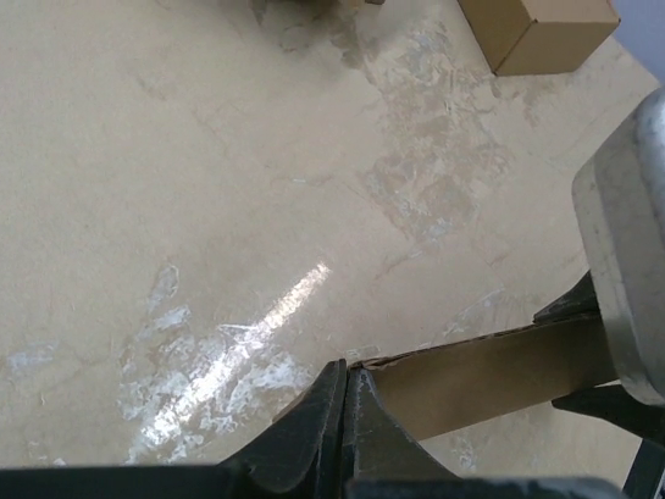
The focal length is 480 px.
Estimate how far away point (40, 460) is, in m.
0.23
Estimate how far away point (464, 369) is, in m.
0.17
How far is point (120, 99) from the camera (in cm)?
31.1
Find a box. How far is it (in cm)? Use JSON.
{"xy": [528, 37], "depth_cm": 40.3}
